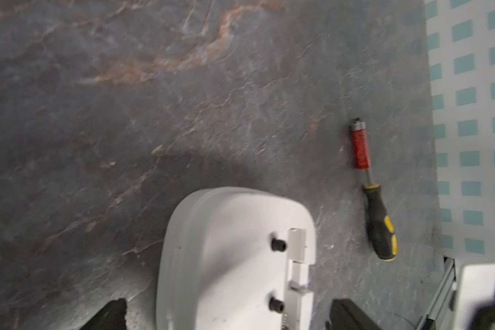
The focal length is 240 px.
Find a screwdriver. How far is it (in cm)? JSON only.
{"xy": [380, 228], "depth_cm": 27.6}
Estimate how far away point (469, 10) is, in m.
0.464
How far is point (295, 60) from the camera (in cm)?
21.0
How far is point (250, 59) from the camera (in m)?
0.178
